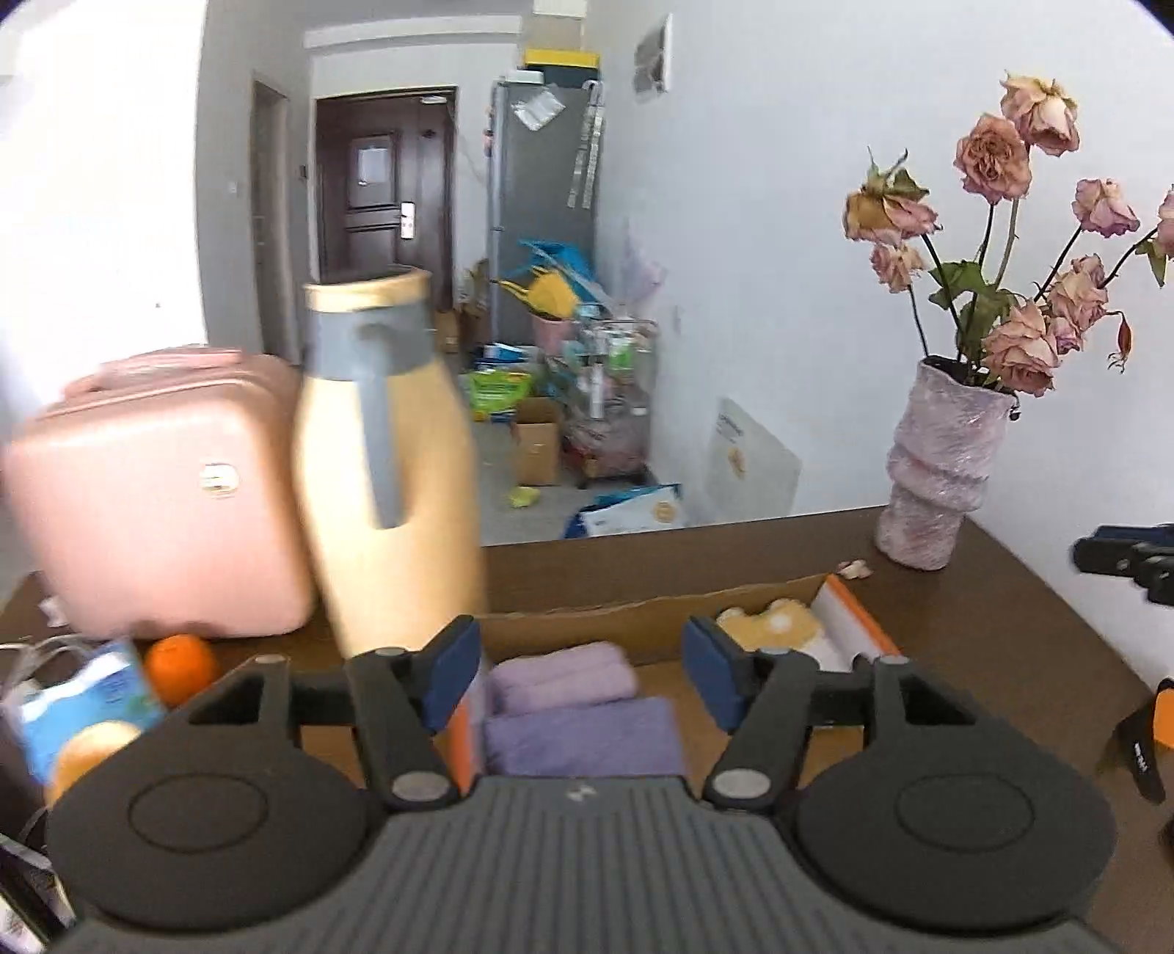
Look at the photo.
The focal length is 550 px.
For a narrow frame that holds only half the photo, left or right, which half should go in so the orange near (x=181, y=667) is included?
Answer: left
Which way should a virtual pan shift the view, right or left, so that the orange near (x=181, y=667) drifts toward the edge?
Answer: right
If this photo were printed and then turned round through a half circle, which side would the pink case near (x=152, y=492) be on, right or left?
Answer: right
